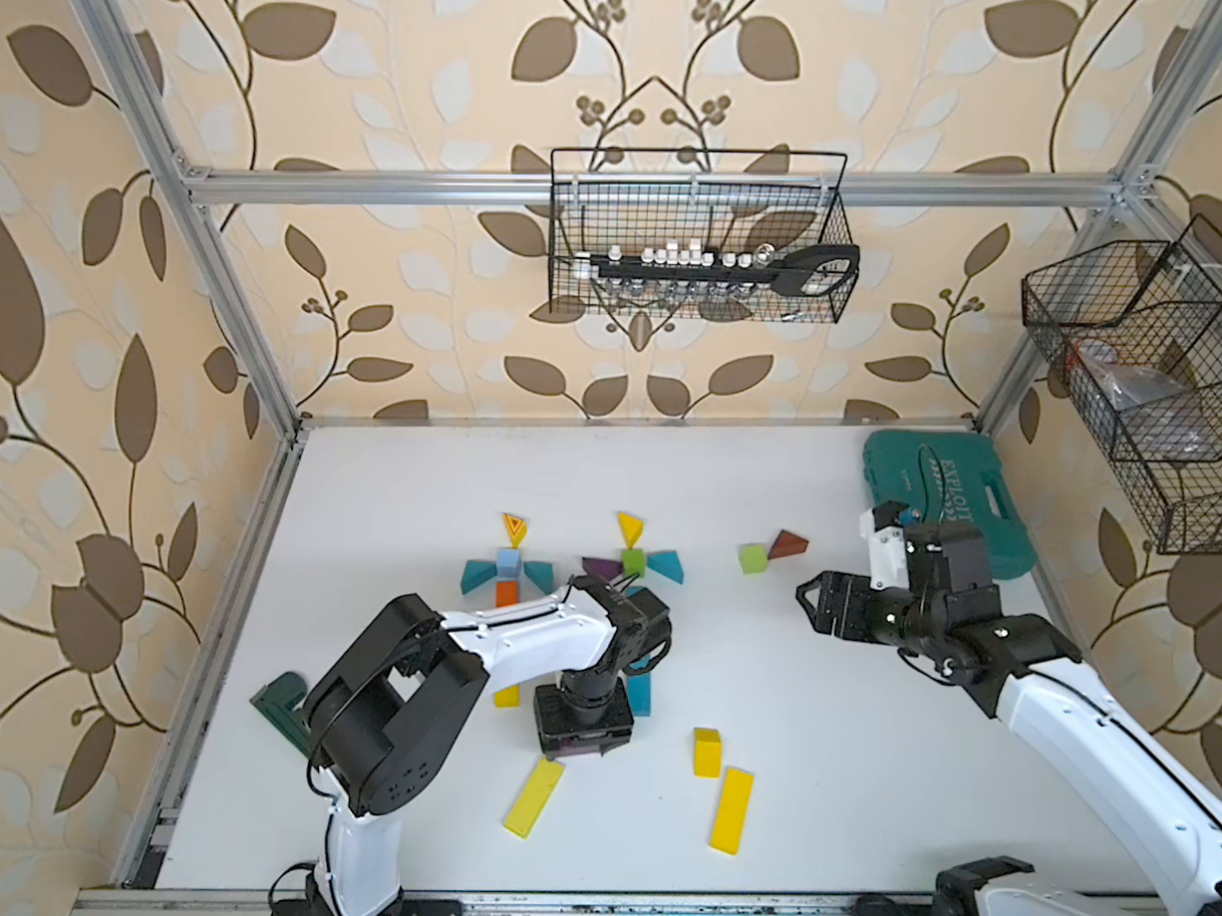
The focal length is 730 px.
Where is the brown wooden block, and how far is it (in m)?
(786, 543), 1.049 m
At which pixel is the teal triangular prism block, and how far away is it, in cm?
(473, 573), 100.7 cm
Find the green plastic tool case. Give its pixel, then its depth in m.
(939, 475), 1.092 m
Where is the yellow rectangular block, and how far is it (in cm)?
(732, 805), 84.8 cm
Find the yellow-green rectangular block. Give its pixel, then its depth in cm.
(521, 816), 83.3 cm
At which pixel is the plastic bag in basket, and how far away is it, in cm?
(1161, 415), 71.3 cm
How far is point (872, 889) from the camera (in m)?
0.787
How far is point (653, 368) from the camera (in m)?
1.186
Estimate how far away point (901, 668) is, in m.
0.719
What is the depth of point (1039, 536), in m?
1.142
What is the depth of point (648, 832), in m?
0.825
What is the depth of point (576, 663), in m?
0.656
